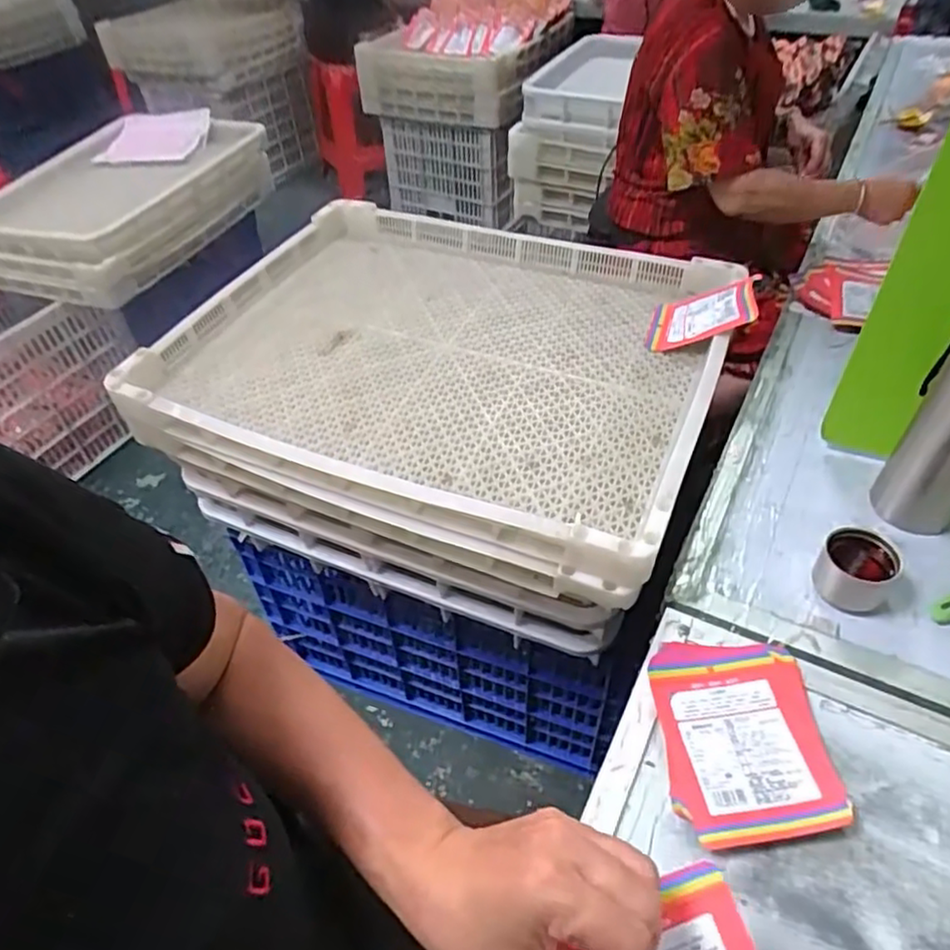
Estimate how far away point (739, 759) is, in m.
0.50
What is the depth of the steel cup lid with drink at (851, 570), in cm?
60.1
